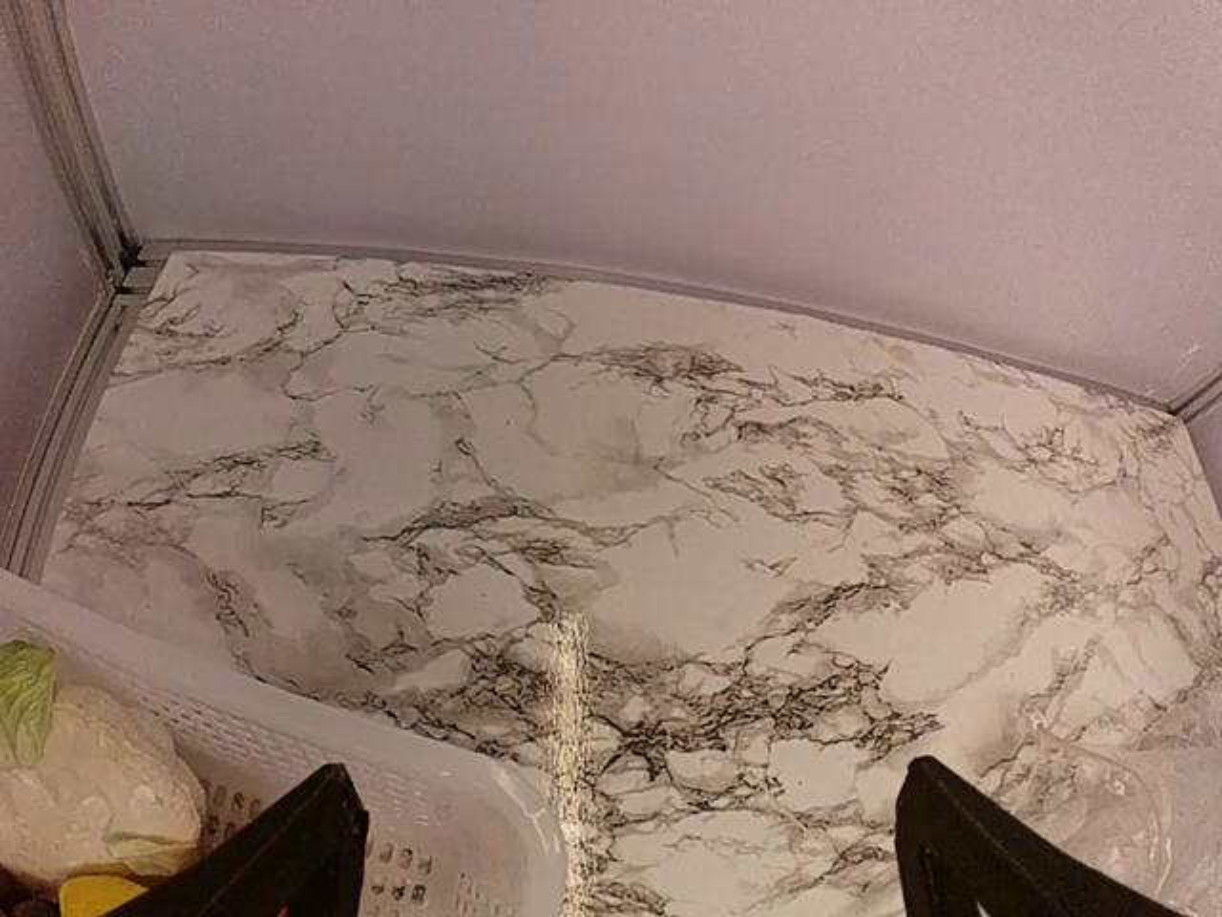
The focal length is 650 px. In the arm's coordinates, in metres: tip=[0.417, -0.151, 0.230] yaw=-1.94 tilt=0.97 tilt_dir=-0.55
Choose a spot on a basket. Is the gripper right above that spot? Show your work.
Basket: at (464, 839)
Going straight down, the gripper lands at: (543, 805)
Gap right in the picture ≈ -0.026 m
Gap up in the picture ≈ -0.016 m
Picture right, in the arm's axes = (cos(yaw), sin(yaw)) = (cos(-1.94), sin(-1.94)) = (-0.361, -0.933)
Picture up, in the arm's axes = (-sin(yaw), cos(yaw)) = (0.933, -0.361)
Move = gap right × picture right + gap up × picture up = -0.026 × (-0.361, -0.933) + (-0.016) × (0.933, -0.361) = (-0.006, 0.030) m
Goal = tip + move = (0.417, -0.151) + (-0.006, 0.030) = (0.411, -0.121) m
Length of the move = √((-0.006)² + 0.030²) = 0.031 m
Lined up (within 0.02 m)? 0.031 ≥ 0.02, so no
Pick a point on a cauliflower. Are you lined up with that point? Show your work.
Cauliflower: at (100, 797)
Going straight down, the gripper lands at: (543, 805)
Gap right in the picture ≈ -0.172 m
Gap up in the picture ≈ -0.023 m
Picture right, in the arm's axes = (cos(yaw), sin(yaw)) = (cos(-1.94), sin(-1.94)) = (-0.361, -0.933)
Picture up, in the arm's axes = (-sin(yaw), cos(yaw)) = (0.933, -0.361)
Move = gap right × picture right + gap up × picture up = -0.172 × (-0.361, -0.933) + (-0.023) × (0.933, -0.361) = (0.041, 0.169) m
Goal = tip + move = (0.417, -0.151) + (0.041, 0.169) = (0.458, 0.018) m
Length of the move = √(0.041² + 0.169²) = 0.174 m
Lined up (within 0.02 m)? 0.174 ≥ 0.02, so no
